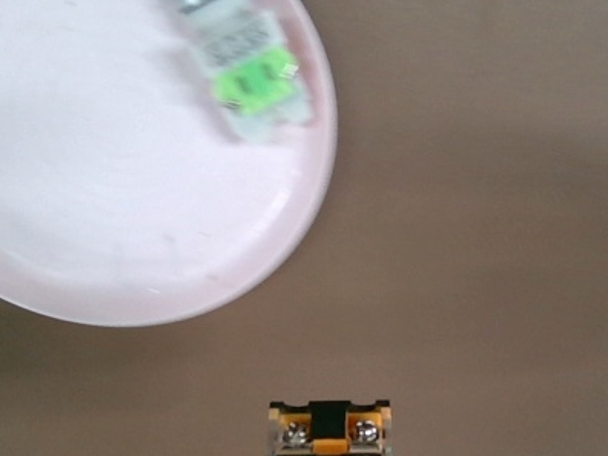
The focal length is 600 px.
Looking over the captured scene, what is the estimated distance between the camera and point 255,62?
259mm

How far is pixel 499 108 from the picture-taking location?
12.51 inches

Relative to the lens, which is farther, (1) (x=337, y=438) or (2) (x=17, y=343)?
(2) (x=17, y=343)

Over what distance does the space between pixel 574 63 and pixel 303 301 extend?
0.648 feet

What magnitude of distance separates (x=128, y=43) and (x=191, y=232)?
0.287 feet

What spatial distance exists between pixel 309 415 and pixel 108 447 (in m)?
0.21

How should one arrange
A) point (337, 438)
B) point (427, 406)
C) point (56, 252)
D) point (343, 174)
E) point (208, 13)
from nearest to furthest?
point (337, 438) → point (208, 13) → point (56, 252) → point (343, 174) → point (427, 406)

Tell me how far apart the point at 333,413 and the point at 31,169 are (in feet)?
0.63

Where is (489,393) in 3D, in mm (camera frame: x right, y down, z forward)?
(121, 109, 372)

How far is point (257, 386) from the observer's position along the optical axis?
0.33 metres

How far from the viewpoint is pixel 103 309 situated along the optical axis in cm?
29.4

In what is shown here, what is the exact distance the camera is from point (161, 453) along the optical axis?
0.33 meters

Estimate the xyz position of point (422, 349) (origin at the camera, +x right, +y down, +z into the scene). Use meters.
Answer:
(0.072, 0.074, 0.351)

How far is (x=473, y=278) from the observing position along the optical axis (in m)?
0.34

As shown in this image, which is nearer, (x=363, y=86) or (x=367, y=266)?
(x=363, y=86)

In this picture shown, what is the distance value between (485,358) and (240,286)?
0.551ft

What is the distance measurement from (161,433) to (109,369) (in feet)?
0.16

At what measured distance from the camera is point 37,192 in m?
0.28

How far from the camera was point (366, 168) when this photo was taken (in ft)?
1.02

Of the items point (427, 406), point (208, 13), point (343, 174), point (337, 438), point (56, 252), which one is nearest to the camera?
point (337, 438)

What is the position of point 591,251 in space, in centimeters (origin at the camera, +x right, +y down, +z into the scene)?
(18.1, 1.4, 35.7)

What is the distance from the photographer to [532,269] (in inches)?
13.83

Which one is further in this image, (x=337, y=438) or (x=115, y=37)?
(x=115, y=37)
